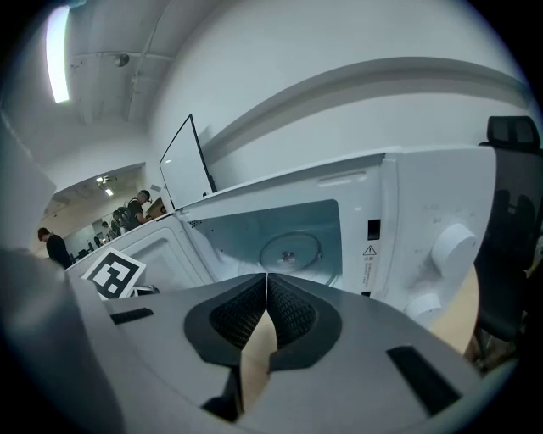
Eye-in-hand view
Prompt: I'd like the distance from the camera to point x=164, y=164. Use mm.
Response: about 1304 mm

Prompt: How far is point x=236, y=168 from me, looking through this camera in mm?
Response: about 1115 mm

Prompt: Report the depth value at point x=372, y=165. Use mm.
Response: about 83 mm

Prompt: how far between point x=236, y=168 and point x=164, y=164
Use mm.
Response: about 1105 mm

